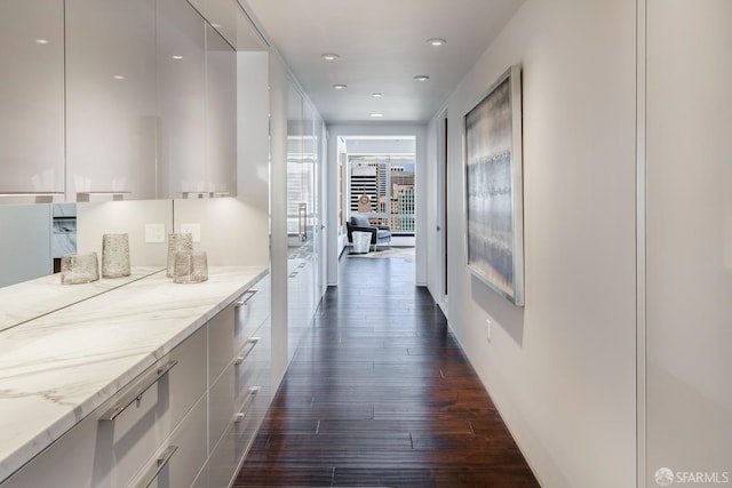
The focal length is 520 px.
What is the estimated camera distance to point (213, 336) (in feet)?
6.63

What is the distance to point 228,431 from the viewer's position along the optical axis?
7.28 feet

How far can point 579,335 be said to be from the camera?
1975mm

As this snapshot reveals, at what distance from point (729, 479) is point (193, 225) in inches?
107

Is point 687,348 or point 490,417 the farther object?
point 490,417

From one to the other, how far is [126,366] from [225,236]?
190cm

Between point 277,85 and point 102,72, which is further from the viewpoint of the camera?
point 277,85

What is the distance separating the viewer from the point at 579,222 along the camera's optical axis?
6.47 ft

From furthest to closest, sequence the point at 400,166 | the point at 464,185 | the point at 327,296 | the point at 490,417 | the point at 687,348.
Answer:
the point at 400,166
the point at 327,296
the point at 464,185
the point at 490,417
the point at 687,348

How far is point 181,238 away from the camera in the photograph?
8.66 ft

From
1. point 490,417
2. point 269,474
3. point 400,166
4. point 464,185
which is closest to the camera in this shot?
point 269,474

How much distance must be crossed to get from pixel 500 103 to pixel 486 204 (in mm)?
638

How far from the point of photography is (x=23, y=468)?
0.89m

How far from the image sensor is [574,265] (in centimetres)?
202

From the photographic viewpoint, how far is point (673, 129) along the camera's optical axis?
133 cm

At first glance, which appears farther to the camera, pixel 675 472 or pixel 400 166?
pixel 400 166

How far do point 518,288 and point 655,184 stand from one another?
1.30 m

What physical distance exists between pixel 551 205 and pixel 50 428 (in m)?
2.00

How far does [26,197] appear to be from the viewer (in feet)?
4.13

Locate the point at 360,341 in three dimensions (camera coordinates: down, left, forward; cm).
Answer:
(89, 5, 475)

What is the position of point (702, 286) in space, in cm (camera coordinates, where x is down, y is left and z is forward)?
(10, -81, 124)

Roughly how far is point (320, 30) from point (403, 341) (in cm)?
279

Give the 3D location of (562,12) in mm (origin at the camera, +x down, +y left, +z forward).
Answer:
(-946, -799, 2115)
